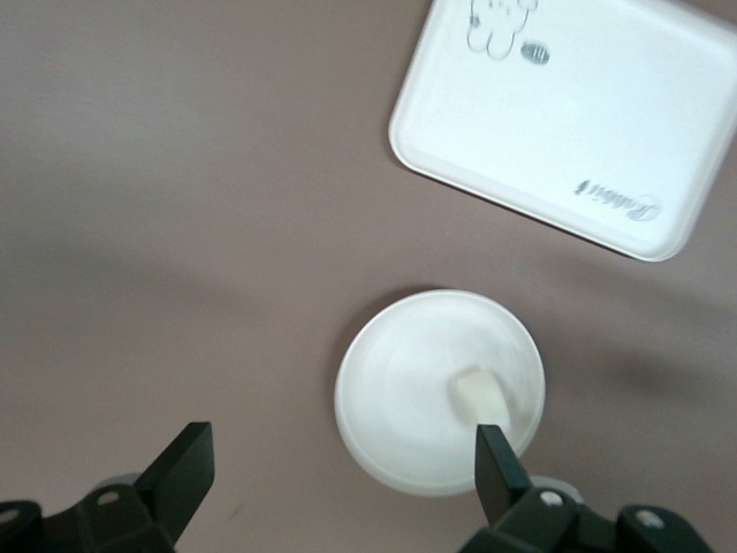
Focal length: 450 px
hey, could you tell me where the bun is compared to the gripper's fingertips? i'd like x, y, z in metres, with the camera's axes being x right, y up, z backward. (0.108, -0.041, -0.240)
